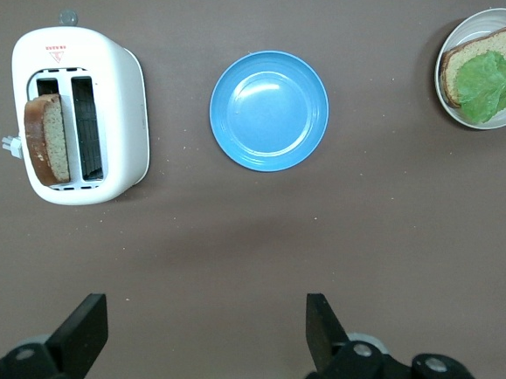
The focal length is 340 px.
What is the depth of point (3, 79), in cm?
55.5
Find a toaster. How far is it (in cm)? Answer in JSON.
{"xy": [72, 62], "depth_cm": 40.5}
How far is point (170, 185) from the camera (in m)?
0.60
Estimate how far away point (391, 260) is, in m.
0.64
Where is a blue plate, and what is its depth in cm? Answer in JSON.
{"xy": [270, 107], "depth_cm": 57.8}
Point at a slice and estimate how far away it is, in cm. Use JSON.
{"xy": [45, 130], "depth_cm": 36.7}
